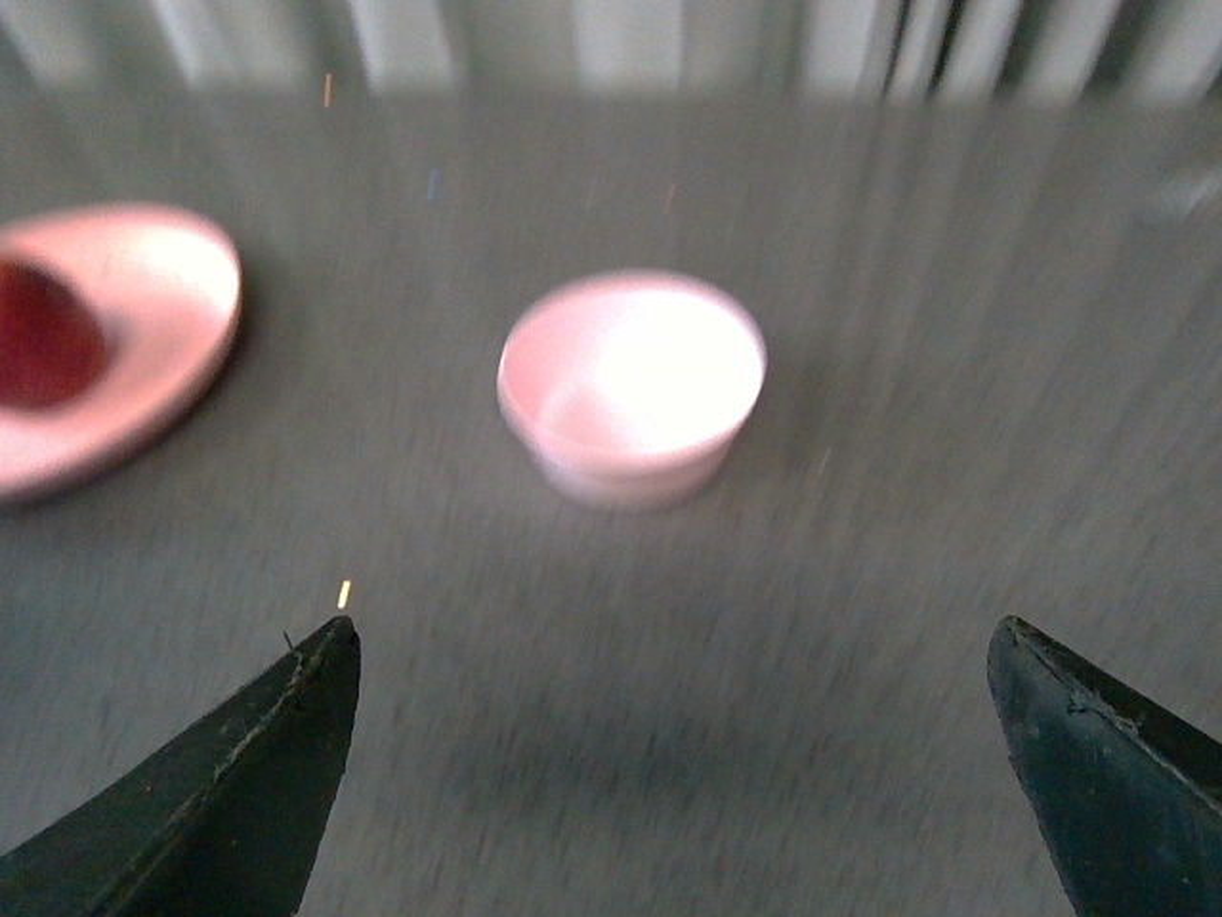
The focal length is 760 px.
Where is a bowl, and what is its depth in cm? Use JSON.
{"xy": [631, 377], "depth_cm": 39.2}
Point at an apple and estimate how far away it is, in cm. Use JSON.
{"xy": [52, 342], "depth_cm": 38.0}
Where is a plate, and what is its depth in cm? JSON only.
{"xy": [155, 268], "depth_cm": 46.6}
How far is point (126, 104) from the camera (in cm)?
65.7
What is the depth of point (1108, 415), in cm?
37.0
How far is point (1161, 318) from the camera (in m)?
0.415
